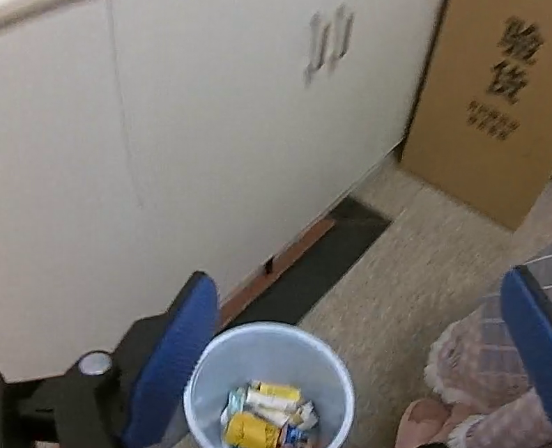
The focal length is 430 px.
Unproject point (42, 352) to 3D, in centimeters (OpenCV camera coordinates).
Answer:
(-34.3, 19.4, 53.7)

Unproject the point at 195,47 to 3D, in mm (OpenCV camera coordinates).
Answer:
(-101, -202, 470)

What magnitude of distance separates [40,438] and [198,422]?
58.5cm

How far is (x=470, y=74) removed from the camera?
3.234ft

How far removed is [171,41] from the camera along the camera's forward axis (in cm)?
43.9

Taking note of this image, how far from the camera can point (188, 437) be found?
2.556 feet

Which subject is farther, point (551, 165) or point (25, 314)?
point (551, 165)

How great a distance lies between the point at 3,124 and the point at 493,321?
2.058 feet

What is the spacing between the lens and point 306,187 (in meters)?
0.935

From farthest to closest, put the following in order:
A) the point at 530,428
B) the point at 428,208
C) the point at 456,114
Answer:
1. the point at 428,208
2. the point at 456,114
3. the point at 530,428

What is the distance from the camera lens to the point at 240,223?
0.792m

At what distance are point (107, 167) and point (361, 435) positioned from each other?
68.2 centimetres

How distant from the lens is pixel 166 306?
0.743 meters

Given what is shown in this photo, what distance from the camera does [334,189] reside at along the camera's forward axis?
1.079 metres

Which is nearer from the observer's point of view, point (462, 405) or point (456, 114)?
point (462, 405)

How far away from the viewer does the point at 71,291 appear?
0.530m

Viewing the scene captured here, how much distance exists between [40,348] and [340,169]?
77.6 centimetres

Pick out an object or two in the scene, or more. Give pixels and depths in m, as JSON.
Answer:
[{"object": "yellow packet", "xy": [254, 430], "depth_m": 0.711}, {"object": "cardboard box", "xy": [515, 66], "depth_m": 0.888}, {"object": "pale blue trash bin", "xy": [272, 350], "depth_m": 0.706}]
